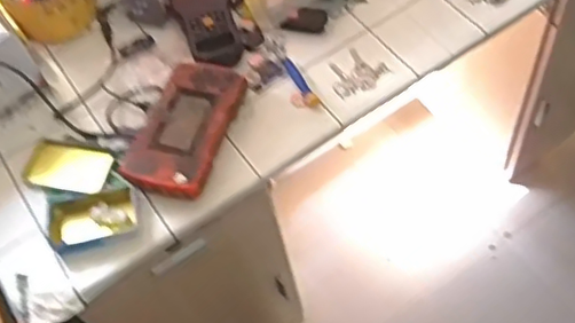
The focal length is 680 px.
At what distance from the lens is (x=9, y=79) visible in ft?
2.753

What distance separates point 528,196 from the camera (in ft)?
4.859

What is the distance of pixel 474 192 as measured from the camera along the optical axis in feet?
4.845

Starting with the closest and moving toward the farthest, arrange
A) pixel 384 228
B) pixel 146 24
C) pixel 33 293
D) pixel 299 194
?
pixel 33 293, pixel 146 24, pixel 384 228, pixel 299 194

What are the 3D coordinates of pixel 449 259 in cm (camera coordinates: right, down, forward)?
(35.2, 21.3, 145.8)

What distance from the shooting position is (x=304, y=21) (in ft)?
2.914

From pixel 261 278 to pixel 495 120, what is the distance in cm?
69.0

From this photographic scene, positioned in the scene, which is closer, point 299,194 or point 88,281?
point 88,281

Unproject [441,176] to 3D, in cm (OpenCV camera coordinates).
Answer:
(33.7, 3.4, 147.0)

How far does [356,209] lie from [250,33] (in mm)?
612

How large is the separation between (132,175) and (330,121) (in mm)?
242

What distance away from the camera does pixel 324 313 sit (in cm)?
139.5

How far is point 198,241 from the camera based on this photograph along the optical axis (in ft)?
2.816

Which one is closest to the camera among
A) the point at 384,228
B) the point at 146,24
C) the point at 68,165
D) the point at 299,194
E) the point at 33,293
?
the point at 33,293

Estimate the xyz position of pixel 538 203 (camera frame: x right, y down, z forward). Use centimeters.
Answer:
(55.8, 9.3, 148.4)

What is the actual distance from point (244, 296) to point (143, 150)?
38.4cm

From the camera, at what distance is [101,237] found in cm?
77.9

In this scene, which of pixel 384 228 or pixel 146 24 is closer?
pixel 146 24

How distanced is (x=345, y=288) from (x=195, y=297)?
491 millimetres

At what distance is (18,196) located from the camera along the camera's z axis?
81.6cm

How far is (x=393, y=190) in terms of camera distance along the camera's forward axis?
144.5 centimetres

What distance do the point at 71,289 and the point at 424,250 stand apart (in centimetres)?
88.4

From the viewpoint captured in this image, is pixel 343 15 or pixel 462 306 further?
pixel 462 306
